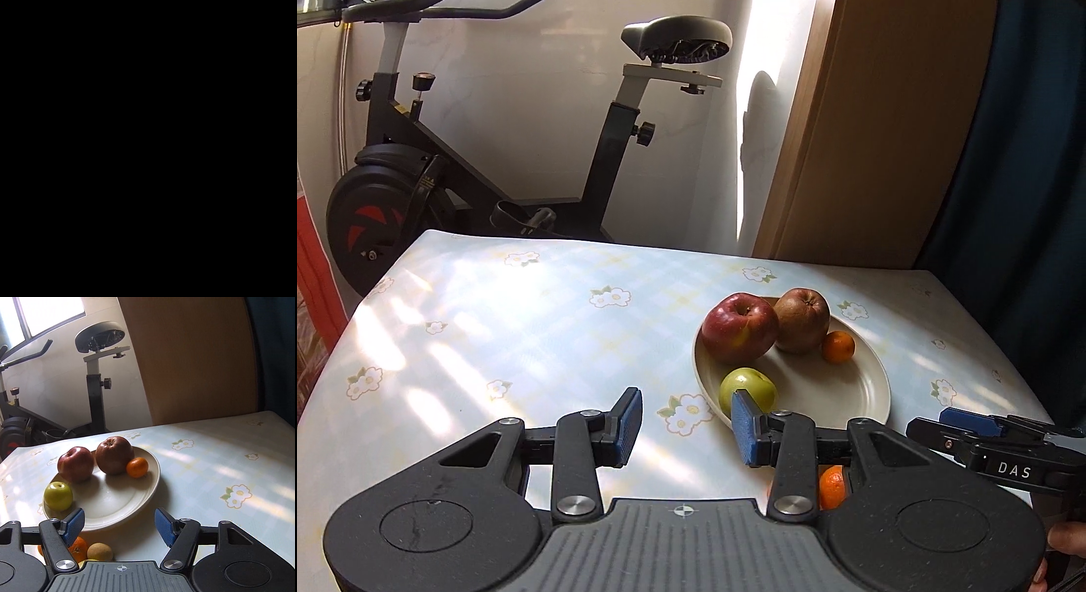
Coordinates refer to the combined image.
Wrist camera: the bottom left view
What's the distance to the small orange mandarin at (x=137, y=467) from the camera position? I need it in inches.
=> Around 11.0 in.
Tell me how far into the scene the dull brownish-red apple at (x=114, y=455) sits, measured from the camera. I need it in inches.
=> It's roughly 11.5 in from the lens.
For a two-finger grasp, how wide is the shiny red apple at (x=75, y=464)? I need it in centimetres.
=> About 6.5 cm.
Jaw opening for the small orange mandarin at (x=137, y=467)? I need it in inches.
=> Around 1.4 in across.
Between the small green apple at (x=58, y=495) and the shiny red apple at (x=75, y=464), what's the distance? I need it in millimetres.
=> My estimate is 64 mm.
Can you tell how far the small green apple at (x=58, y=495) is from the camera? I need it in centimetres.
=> 26.1 cm, roughly.
